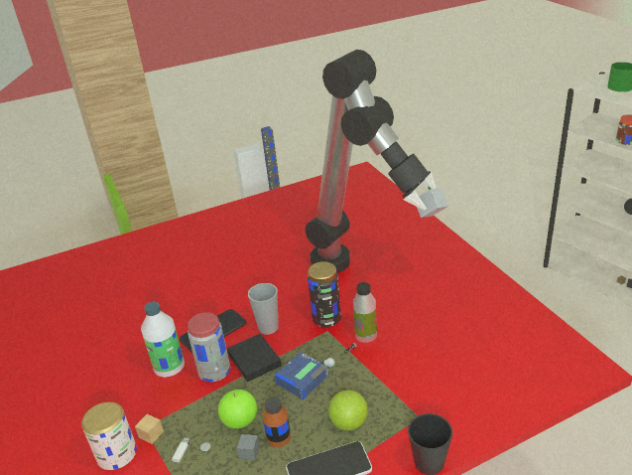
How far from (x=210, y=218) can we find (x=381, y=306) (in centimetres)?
65.2

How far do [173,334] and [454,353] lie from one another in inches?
23.79

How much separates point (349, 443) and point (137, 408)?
45.1cm

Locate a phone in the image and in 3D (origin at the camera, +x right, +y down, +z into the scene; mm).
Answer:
(330, 466), at (27, 416, 1183)

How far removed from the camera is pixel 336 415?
122.3 centimetres

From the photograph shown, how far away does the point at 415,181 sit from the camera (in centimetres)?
135.0

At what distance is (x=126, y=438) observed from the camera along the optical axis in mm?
1217

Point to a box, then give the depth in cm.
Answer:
(302, 375), 134.8 cm

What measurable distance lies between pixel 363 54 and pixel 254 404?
74.3 centimetres

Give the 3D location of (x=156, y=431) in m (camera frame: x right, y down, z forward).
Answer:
(-0.309, 0.376, 1.277)

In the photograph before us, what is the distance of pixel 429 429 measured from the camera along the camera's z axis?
1177mm

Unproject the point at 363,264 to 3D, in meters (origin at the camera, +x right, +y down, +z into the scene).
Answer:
(0.125, 0.071, 1.692)

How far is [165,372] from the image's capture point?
141.3 cm

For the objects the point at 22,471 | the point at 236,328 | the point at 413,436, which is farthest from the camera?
the point at 236,328

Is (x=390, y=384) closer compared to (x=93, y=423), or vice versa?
(x=93, y=423)

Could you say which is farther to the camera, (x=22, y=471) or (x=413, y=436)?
(x=22, y=471)

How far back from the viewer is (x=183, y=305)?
1.618m

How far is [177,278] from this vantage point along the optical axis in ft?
5.614

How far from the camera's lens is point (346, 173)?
1509mm

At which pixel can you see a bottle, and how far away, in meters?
(276, 422), 1.201 meters
